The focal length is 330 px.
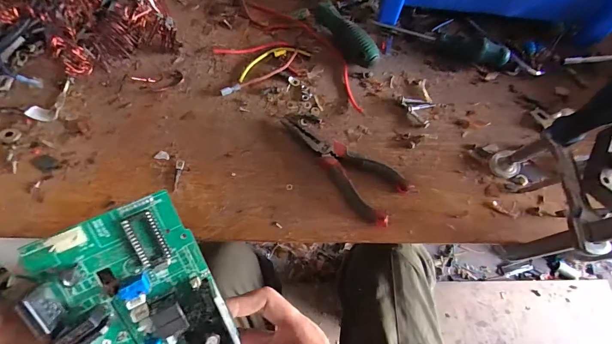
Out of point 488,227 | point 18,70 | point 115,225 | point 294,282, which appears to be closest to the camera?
point 115,225

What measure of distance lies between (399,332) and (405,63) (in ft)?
1.120

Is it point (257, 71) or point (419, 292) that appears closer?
point (257, 71)

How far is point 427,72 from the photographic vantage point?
413 mm

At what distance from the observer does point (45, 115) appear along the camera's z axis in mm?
370

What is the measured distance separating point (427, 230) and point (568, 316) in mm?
980

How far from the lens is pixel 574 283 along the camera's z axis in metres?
1.028

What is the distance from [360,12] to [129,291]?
0.424 m

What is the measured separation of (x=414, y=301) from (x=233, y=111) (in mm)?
340

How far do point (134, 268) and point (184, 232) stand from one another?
38mm

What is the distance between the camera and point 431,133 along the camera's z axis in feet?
1.243

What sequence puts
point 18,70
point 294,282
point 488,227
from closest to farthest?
point 488,227
point 18,70
point 294,282

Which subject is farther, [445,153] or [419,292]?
[419,292]

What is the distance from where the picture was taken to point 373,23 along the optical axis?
17.16 inches

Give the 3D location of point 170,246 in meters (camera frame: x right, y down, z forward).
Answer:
(-0.091, 0.051, 0.225)

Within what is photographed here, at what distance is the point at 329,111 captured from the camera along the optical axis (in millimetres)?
388

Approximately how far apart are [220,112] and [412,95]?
227mm

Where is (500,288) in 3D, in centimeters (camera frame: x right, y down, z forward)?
(58.8, 35.2, 100.5)

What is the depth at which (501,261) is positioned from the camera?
1.031 meters

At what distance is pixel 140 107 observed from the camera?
0.380 m

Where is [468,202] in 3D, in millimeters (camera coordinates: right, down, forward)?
(172, 32, 352)

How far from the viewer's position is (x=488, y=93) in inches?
15.97

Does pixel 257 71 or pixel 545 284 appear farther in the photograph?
pixel 545 284
